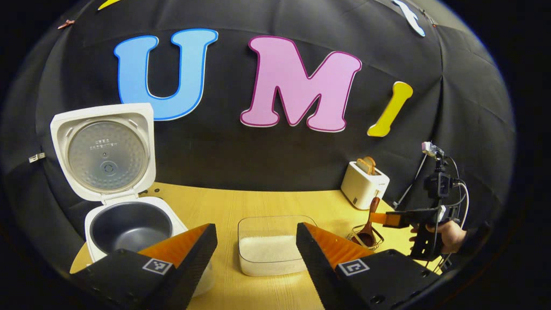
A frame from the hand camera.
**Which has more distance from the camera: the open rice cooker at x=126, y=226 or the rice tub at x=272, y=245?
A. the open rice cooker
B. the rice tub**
B.

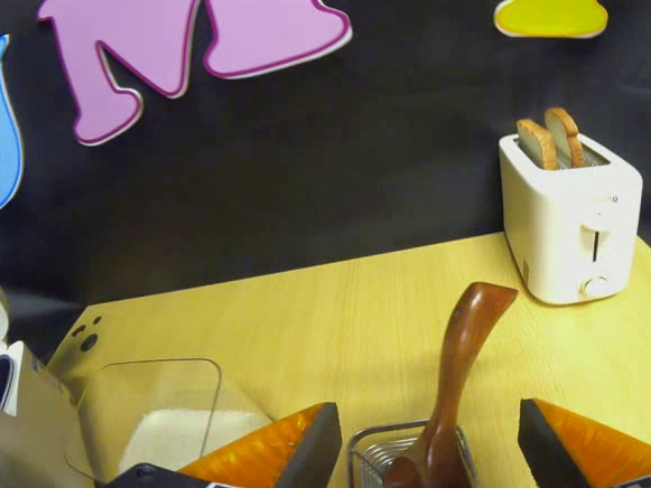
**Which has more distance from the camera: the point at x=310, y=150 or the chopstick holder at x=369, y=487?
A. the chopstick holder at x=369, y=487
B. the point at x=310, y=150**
B.

